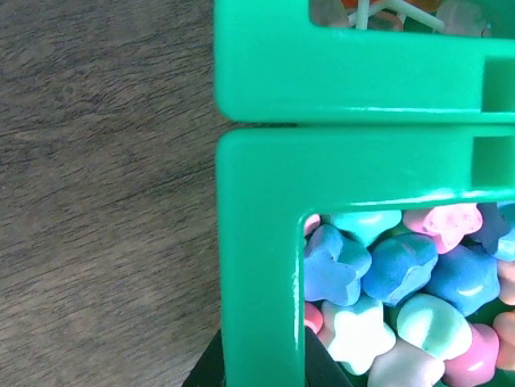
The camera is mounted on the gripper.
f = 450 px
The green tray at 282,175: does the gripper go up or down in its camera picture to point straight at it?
up

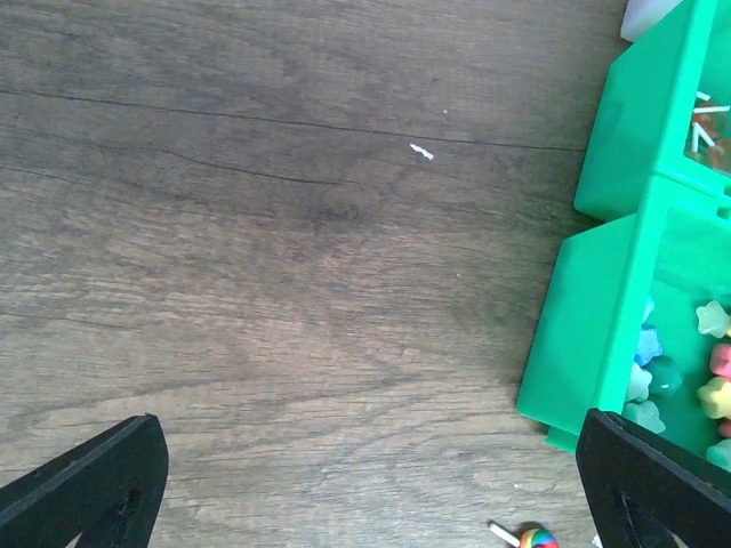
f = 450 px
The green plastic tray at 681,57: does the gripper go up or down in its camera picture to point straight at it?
up

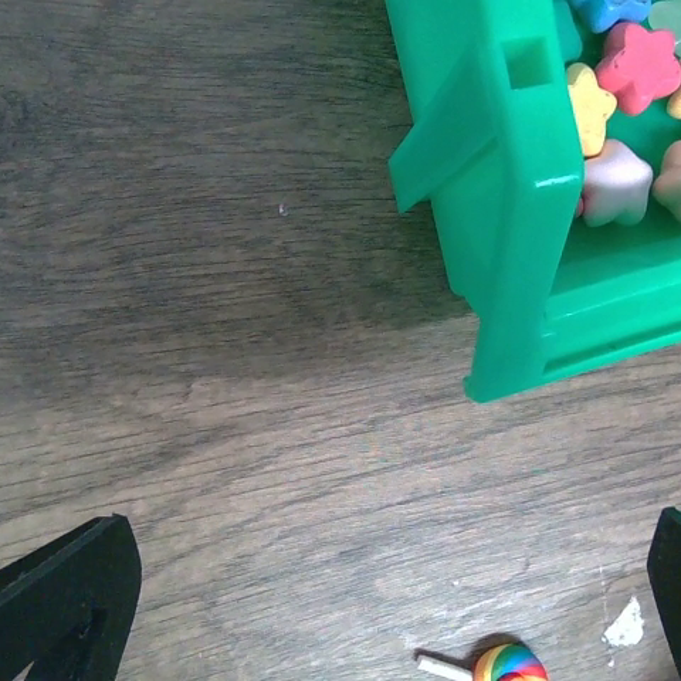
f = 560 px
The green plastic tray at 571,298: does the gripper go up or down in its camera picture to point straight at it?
up

